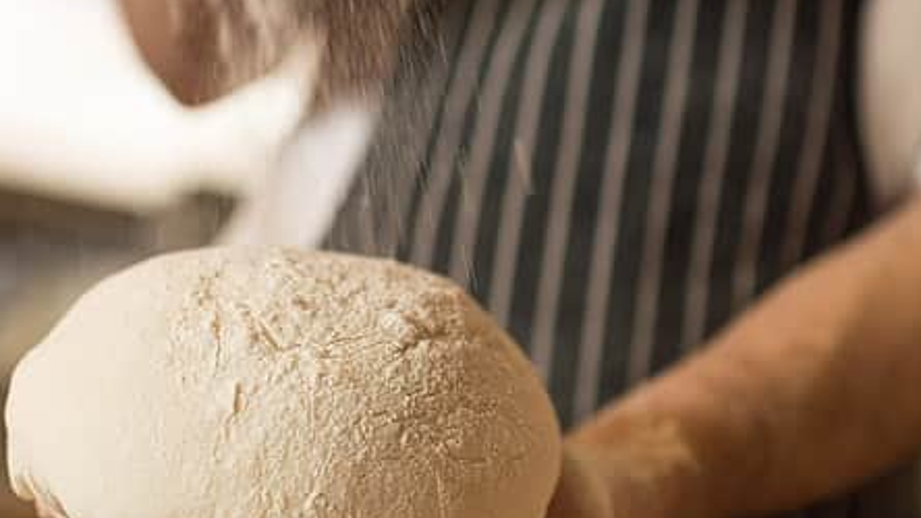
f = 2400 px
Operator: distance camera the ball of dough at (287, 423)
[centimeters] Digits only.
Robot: 91.0
